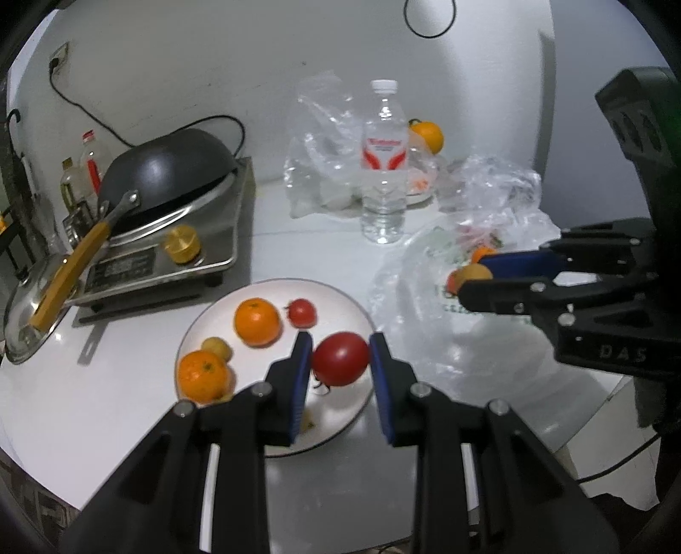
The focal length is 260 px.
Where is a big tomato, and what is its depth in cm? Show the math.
Location: (341, 359)
Endpoints: (332, 333), (348, 385)
Size in the image = sqrt((348 - 332)**2 + (385 - 333)**2) = 54 px
Real size ~ 2.5 cm
Depth = focal length * real size / size in the image = 260 * 2.5 / 54 = 12.0 cm
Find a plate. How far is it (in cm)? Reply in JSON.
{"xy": [341, 298], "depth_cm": 24.8}
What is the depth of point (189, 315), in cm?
27.5
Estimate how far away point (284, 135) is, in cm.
56.8
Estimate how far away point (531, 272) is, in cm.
12.6
